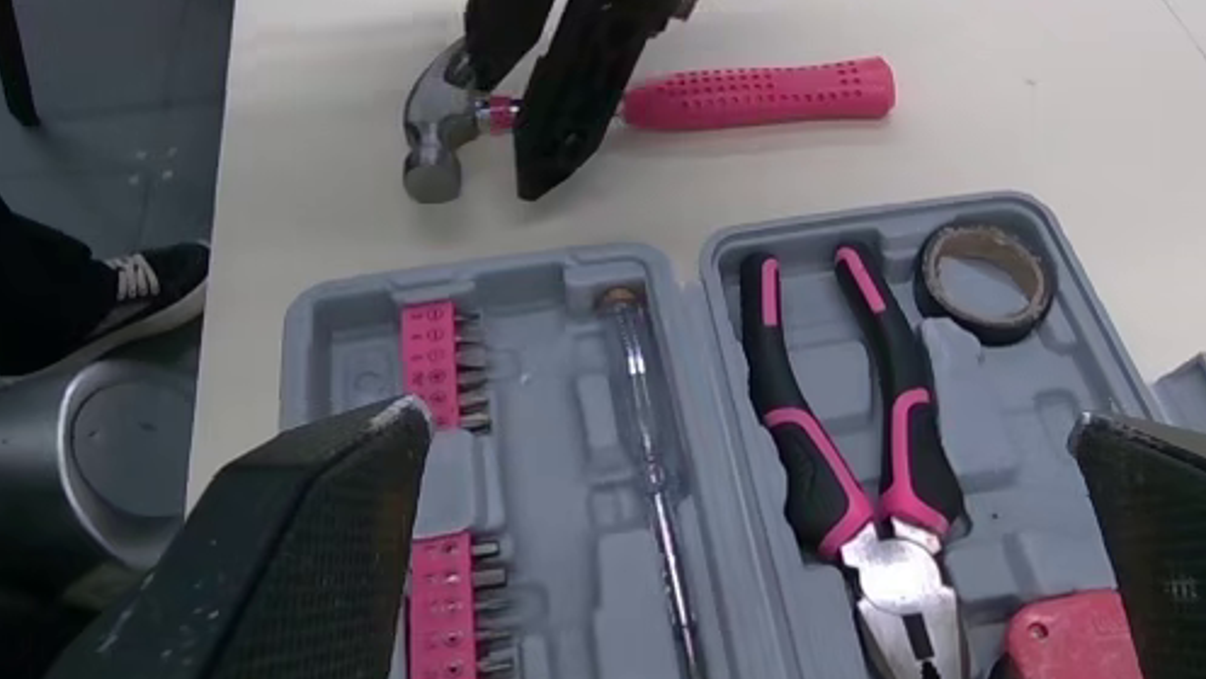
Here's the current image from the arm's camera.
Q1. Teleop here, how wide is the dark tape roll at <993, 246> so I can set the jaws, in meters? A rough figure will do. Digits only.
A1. 0.04

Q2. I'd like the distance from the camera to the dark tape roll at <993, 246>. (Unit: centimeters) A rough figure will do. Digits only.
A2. 31

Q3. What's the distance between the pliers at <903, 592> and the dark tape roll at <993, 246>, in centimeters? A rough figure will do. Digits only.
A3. 12

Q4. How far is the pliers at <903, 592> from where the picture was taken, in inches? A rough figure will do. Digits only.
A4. 10

